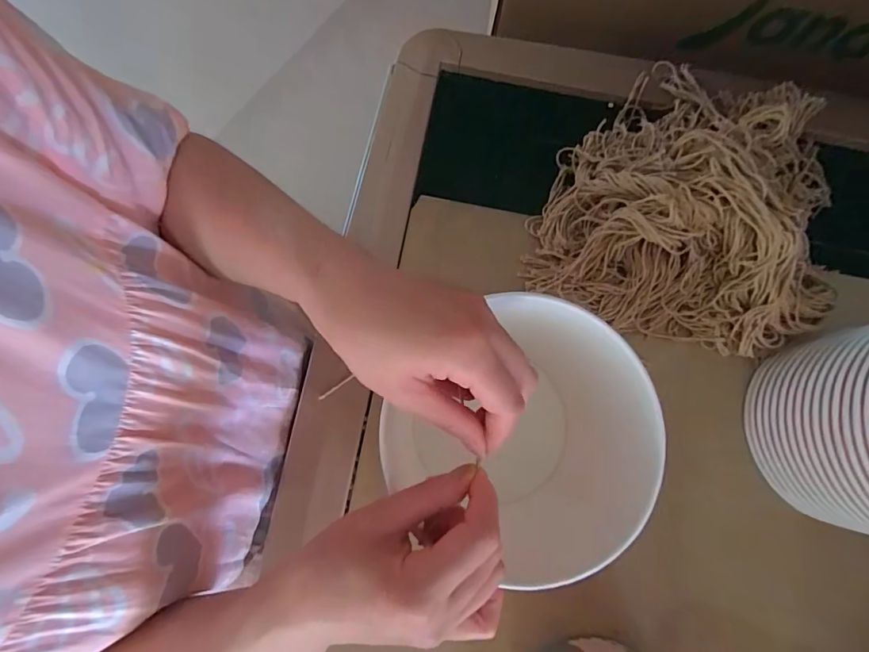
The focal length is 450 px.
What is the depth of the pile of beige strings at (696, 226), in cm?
38.8
